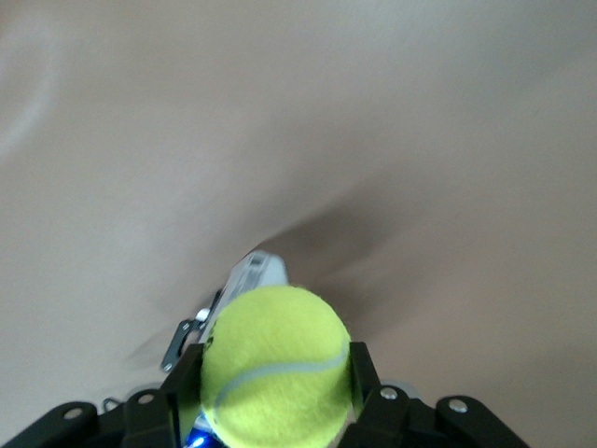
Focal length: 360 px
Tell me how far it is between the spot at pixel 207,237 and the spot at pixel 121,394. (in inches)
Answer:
Straight line: 13.8 in.
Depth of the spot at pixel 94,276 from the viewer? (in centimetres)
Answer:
The spot at pixel 94,276 sits about 51.6 cm away.
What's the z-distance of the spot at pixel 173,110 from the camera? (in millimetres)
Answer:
420 mm or so.
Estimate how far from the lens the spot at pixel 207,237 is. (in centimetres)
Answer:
48.3 cm.
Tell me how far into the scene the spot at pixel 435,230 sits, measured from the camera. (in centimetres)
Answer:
Somewhere near 44.3 cm.
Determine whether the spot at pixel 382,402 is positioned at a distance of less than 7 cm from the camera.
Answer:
No
